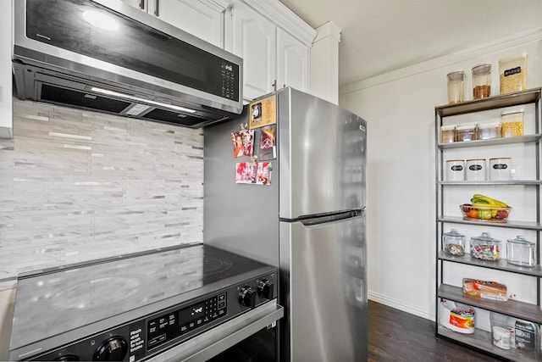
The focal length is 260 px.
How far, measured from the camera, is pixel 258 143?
1.18m

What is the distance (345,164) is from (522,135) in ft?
5.11

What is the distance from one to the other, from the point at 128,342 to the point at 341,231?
96 centimetres

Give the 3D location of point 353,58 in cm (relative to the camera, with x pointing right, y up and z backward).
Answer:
(77, 115, -244)

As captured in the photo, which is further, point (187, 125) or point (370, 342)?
point (370, 342)

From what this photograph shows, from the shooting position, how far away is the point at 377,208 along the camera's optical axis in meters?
2.85

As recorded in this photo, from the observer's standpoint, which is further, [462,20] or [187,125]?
[462,20]

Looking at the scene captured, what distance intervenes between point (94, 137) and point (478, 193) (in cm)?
278

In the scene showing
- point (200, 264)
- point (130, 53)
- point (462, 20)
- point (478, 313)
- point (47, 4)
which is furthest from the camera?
point (478, 313)

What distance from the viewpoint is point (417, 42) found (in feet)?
7.13

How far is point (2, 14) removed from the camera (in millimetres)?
659

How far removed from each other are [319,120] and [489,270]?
2.14m

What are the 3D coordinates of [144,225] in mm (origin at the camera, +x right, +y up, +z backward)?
(-632, -224, -1304)

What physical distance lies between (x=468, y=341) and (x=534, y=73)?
7.06 ft

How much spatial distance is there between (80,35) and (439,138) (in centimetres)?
256

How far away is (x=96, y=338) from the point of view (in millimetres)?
594

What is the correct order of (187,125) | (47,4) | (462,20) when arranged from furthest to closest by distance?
1. (462,20)
2. (187,125)
3. (47,4)

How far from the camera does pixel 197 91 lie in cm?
102

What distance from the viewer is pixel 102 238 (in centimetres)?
117

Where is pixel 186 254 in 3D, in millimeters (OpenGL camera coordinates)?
(-409, -358, -1270)

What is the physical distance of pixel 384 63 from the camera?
8.35 feet

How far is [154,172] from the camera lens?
134cm

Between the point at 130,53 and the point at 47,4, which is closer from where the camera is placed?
the point at 47,4
